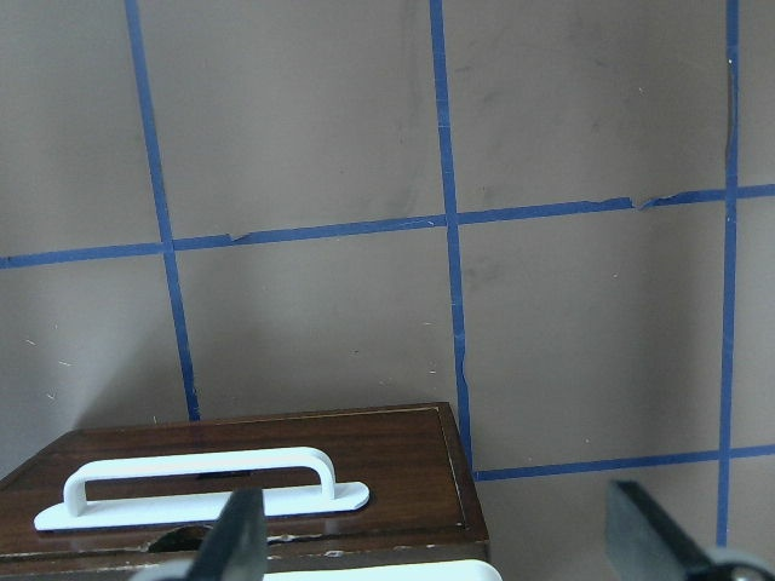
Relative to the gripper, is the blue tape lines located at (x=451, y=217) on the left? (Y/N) N
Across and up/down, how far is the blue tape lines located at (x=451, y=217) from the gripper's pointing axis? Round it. 4 cm to the right, then 9 cm up
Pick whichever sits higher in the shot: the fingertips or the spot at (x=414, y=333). the spot at (x=414, y=333)
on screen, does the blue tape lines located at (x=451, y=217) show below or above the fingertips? above
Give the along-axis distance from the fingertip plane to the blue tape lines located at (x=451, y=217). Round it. 33 cm
